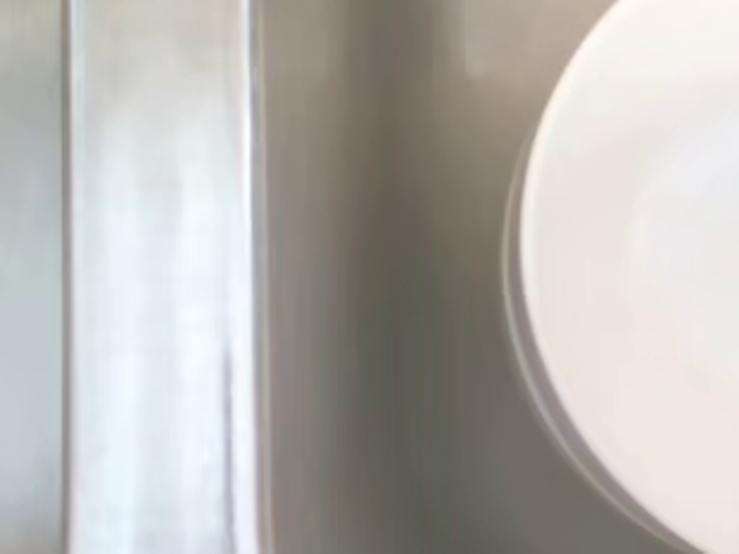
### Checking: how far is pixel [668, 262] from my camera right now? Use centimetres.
31.5 cm

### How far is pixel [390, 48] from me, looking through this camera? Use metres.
0.404 m

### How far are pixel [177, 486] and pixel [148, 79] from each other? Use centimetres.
6.3 cm

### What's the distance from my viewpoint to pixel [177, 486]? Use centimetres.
22.2 cm

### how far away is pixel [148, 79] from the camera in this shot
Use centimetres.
22.5 cm

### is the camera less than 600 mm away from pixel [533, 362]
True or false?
true

